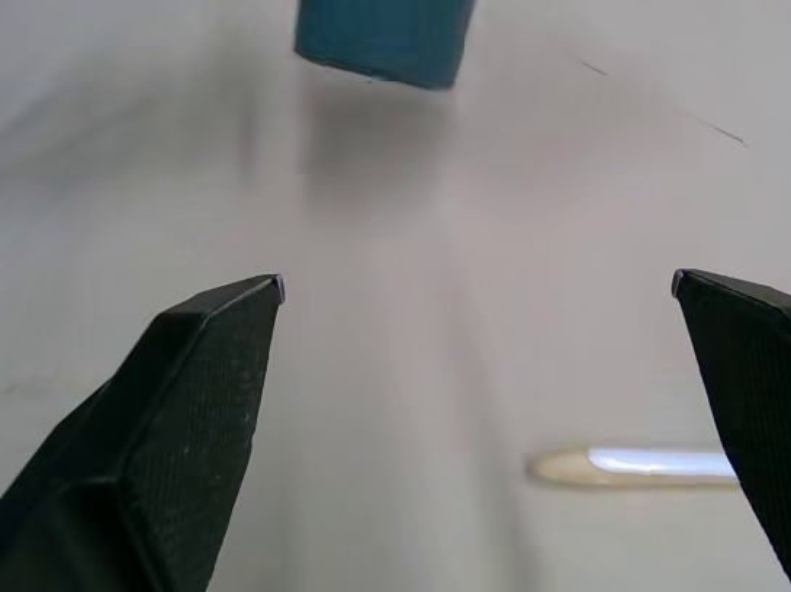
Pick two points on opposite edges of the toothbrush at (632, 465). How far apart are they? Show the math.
Physical size ≈ 1.3 cm
Opposite edges: (632, 449), (632, 488)
Size in the image = 488 - 449 = 39 px
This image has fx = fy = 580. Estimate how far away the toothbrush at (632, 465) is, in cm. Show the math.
Depth = focal length * physical size / size in the image = 580 * 1.3 / 39 = 19.3 cm
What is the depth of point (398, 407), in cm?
21.8
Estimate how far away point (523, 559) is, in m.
0.182
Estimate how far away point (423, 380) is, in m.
0.224
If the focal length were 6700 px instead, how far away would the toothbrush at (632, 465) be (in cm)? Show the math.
Depth = focal length * physical size / size in the image = 6700 * 1.3 / 39 = 223.3 cm
